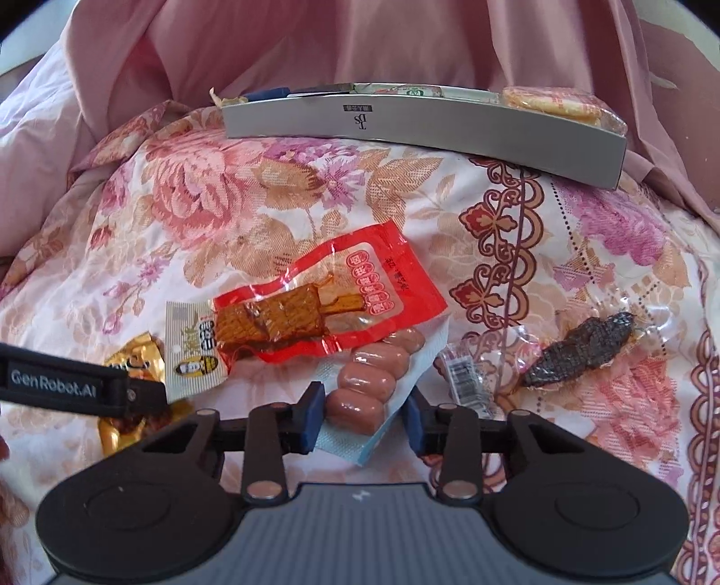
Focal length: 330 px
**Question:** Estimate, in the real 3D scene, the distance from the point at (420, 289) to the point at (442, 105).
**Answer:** About 11.9 cm.

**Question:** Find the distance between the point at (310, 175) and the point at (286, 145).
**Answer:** About 4.5 cm.

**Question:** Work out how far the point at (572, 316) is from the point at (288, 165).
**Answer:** About 22.0 cm.

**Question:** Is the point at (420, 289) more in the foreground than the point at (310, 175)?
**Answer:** Yes.

